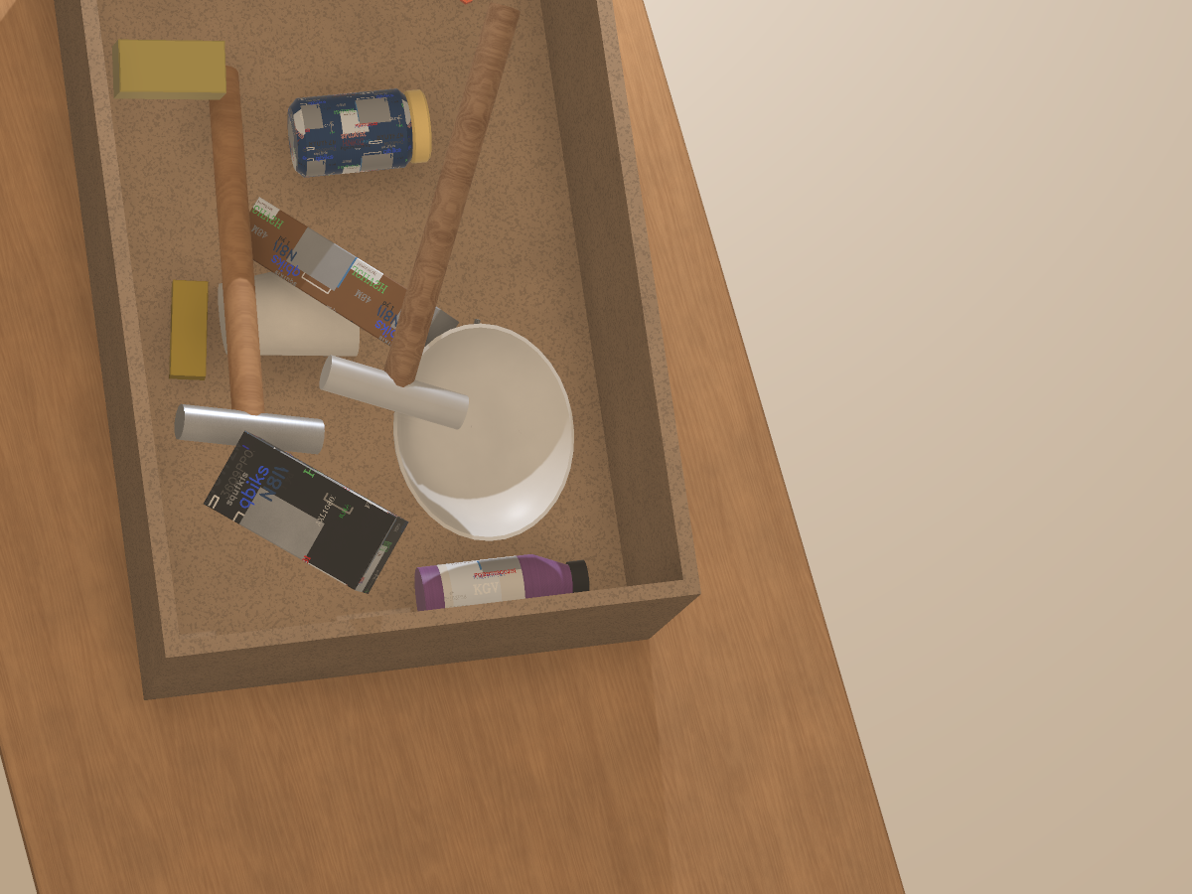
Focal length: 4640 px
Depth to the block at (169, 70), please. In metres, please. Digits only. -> 3.59
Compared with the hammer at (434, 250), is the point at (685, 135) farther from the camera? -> Yes.
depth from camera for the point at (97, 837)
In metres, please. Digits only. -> 3.55
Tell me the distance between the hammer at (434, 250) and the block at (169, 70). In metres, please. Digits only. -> 0.28
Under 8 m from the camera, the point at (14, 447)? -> Yes.
